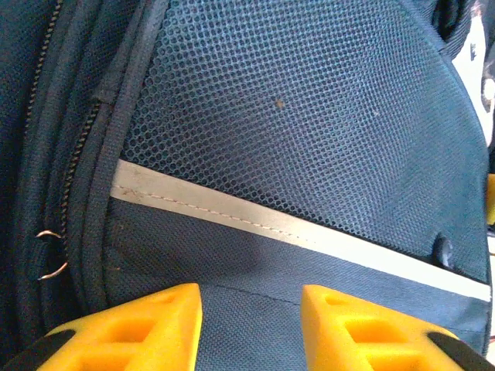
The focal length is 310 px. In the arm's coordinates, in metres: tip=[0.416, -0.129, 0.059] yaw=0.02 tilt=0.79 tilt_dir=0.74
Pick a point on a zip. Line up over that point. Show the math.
Zip: at (72, 170)
Where the gripper would land: (247, 297)
Gap right in the picture ≈ -0.047 m
Gap up in the picture ≈ 0.037 m
Picture right, in the arm's axes = (cos(yaw), sin(yaw)) = (cos(0.02), sin(0.02)) = (1.000, 0.020)
Picture up, in the arm's axes = (-sin(yaw), cos(yaw)) = (-0.020, 1.000)
Move = gap right * picture right + gap up * picture up = -0.047 * (1.000, 0.020) + 0.037 * (-0.020, 1.000) = (-0.048, 0.036) m
Goal = tip + move = (0.416, -0.129) + (-0.048, 0.036) = (0.368, -0.093) m
Length of the move = sqrt((-0.048)^2 + 0.036^2) = 0.060 m
Already lined up (within 0.02 m)? 0.060 >= 0.02, so no
